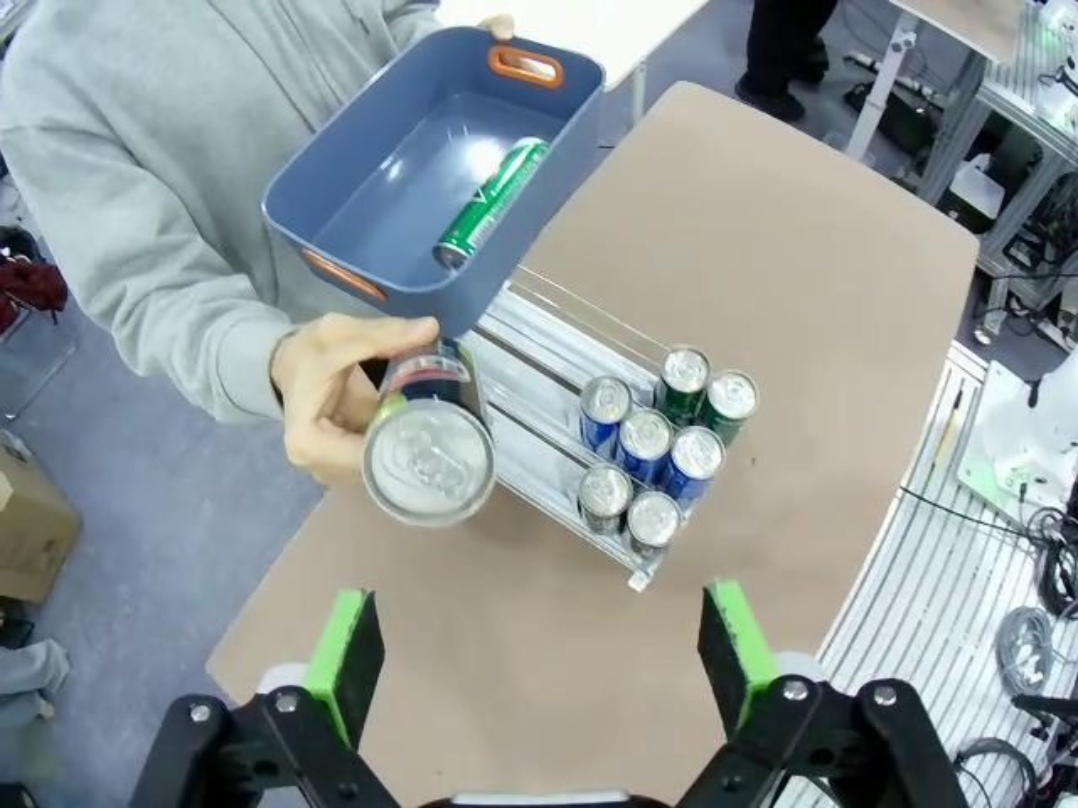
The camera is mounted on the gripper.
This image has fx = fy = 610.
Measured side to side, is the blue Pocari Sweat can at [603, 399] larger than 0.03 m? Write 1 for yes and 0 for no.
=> 1
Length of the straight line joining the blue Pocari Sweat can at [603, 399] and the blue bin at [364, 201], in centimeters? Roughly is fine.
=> 30 cm
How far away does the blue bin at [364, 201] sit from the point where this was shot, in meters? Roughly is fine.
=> 0.54 m
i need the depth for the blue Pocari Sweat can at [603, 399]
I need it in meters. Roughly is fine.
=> 0.59 m
